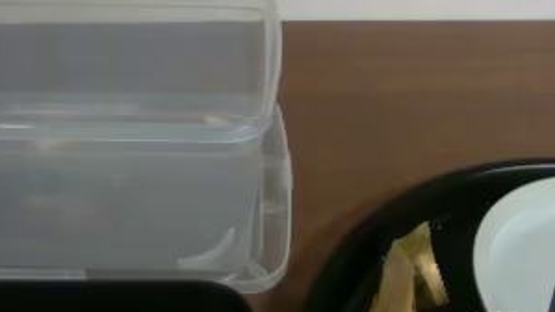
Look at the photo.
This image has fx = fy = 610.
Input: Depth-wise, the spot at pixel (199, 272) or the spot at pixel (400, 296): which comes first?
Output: spot at pixel (400, 296)
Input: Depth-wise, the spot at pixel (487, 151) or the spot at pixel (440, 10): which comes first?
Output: spot at pixel (487, 151)
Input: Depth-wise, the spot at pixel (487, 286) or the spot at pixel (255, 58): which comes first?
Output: spot at pixel (487, 286)
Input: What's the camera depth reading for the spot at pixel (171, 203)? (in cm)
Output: 28.6
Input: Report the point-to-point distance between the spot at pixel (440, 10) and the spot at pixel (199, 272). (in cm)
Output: 42.9
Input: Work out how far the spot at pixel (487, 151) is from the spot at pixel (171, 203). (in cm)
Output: 25.6
